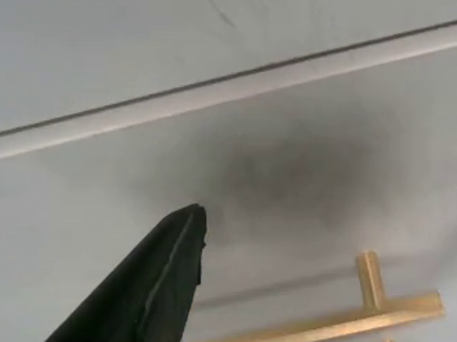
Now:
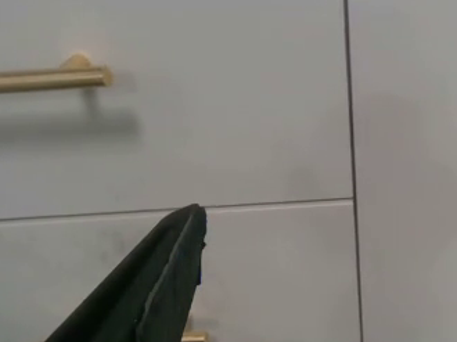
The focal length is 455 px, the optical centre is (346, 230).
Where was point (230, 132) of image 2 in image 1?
out of view
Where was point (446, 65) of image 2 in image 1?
out of view
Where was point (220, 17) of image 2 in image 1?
out of view
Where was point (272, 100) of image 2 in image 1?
out of view
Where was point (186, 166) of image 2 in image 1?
out of view
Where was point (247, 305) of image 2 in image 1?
out of view
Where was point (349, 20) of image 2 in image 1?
out of view
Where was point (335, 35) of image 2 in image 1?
out of view
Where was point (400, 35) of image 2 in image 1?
out of view
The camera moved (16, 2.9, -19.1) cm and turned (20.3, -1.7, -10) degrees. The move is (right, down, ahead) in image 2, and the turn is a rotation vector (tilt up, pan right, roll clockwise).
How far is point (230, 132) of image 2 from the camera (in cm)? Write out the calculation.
Match in image 1: out of view, so can't triangulate
Estimated depth ≈ 30.0 cm
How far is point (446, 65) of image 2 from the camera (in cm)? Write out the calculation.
Match in image 1: out of view, so can't triangulate
Estimated depth ≈ 28.1 cm
